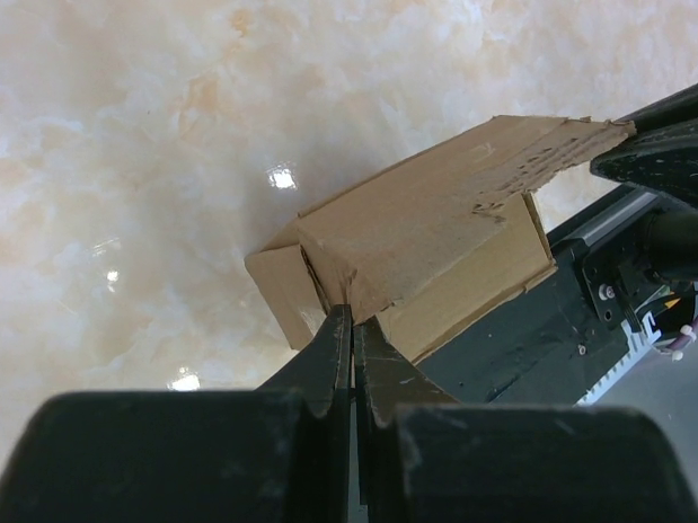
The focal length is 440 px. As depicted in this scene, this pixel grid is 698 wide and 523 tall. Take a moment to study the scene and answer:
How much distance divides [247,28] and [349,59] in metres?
0.064

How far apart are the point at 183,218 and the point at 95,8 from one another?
0.361ft

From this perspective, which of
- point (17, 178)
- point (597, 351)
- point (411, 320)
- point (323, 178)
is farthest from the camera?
point (597, 351)

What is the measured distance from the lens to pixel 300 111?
0.854ft

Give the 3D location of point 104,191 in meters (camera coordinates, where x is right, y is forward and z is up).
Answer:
(-0.121, 0.217, 0.035)

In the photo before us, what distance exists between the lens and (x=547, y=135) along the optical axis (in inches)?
6.32

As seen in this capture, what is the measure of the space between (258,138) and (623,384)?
366 mm

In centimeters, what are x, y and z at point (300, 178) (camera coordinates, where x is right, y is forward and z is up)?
(-2.9, 26.1, 4.9)

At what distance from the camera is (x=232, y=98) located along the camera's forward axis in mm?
244

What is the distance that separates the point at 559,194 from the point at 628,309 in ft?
0.382

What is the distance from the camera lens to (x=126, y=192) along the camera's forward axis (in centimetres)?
22.2

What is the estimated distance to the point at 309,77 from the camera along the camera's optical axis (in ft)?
0.862

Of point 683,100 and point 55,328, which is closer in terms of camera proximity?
point 683,100

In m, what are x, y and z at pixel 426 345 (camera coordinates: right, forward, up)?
(0.032, 0.179, -0.034)

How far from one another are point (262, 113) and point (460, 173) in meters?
0.141

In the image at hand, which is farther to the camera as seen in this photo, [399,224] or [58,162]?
[58,162]

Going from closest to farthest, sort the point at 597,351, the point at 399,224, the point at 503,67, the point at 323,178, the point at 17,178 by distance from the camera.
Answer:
the point at 399,224
the point at 17,178
the point at 323,178
the point at 503,67
the point at 597,351

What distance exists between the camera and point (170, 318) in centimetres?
23.1

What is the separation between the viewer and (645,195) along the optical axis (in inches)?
15.52

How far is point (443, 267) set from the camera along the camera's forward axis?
0.121 meters

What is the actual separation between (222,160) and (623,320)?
0.351 metres

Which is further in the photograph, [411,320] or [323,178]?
[323,178]

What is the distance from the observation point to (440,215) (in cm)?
13.9
